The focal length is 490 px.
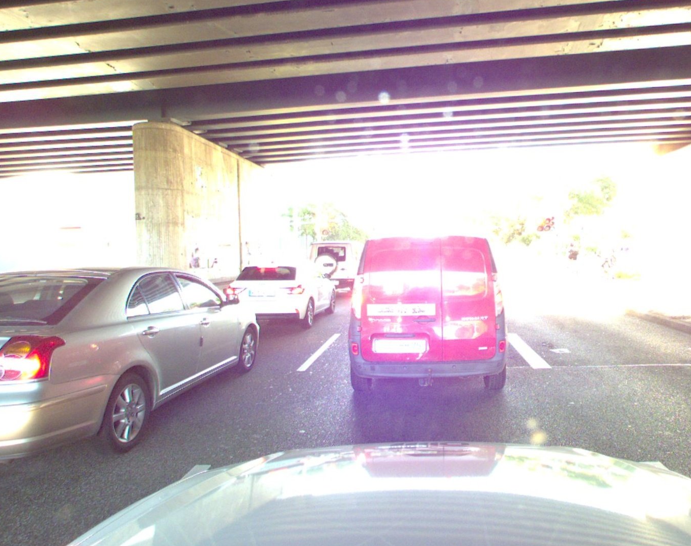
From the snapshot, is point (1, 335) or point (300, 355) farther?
point (300, 355)

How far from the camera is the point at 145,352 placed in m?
4.50

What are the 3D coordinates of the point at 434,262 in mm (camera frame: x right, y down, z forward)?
(972, -116, 5159)

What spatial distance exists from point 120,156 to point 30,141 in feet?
8.82

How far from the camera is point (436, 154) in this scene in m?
18.6

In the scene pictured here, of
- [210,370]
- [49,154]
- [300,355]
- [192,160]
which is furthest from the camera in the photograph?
[49,154]

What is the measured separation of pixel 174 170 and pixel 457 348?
10.5 m

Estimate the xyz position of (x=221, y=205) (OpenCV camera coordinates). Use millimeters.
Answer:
(-3697, -2090, 16099)

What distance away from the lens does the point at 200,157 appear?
14.7 metres

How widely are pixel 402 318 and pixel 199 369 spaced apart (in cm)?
219

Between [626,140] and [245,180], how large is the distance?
45.2 feet

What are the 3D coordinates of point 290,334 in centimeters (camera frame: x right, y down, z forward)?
(-98, 117, 998)

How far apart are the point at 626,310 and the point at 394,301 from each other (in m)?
8.69

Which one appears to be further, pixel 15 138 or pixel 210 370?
pixel 15 138

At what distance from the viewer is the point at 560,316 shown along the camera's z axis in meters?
11.0

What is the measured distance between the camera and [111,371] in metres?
4.02

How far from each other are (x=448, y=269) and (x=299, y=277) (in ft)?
19.1

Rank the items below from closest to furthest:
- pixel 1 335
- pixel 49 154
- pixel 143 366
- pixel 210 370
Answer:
pixel 1 335
pixel 143 366
pixel 210 370
pixel 49 154

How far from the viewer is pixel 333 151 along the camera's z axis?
18.7 meters

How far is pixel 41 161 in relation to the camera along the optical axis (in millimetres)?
20365

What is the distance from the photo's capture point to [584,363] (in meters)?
6.45

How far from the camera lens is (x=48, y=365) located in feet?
11.7

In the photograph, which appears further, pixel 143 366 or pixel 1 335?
pixel 143 366
